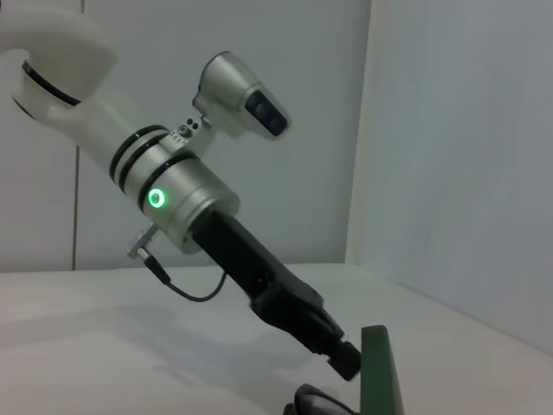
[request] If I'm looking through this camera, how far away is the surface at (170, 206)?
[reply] 45.2 cm
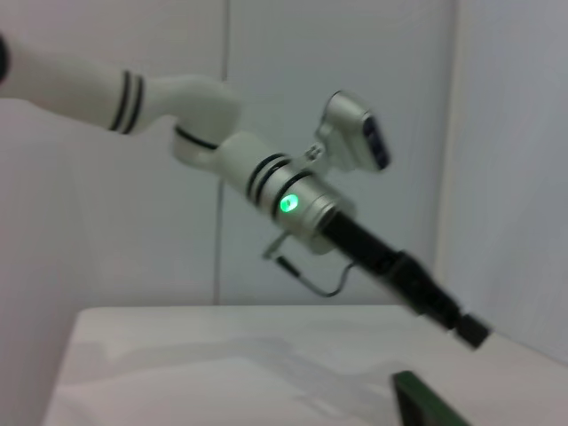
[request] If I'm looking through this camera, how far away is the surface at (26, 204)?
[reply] 73.6 cm
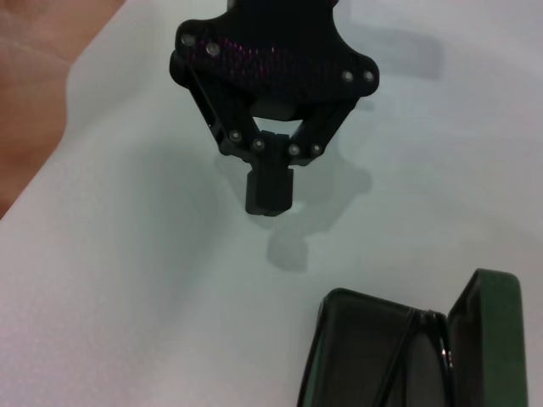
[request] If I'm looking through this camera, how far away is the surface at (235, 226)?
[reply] 29.5 cm
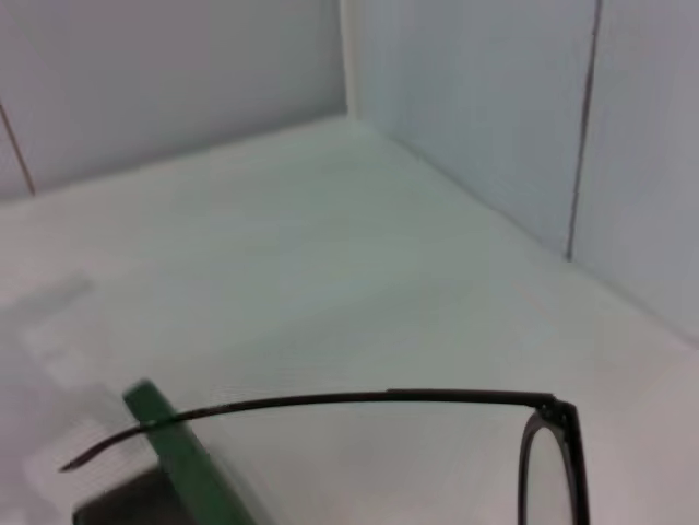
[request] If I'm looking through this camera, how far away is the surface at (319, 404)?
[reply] 45.6 cm
